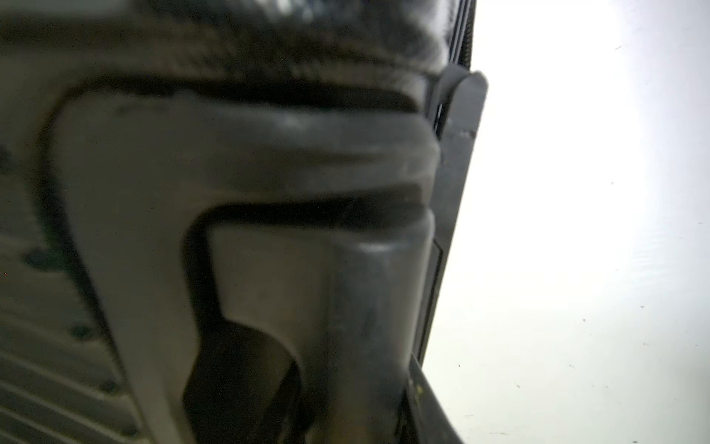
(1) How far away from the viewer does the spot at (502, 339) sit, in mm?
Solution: Looks like 268 millimetres.
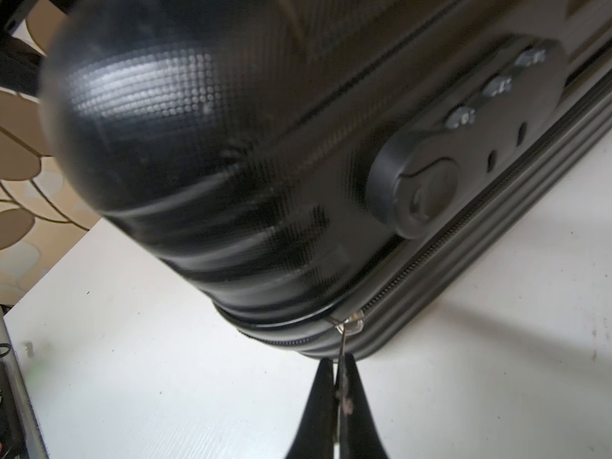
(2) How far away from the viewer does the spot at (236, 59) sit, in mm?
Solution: Looks like 56 millimetres.
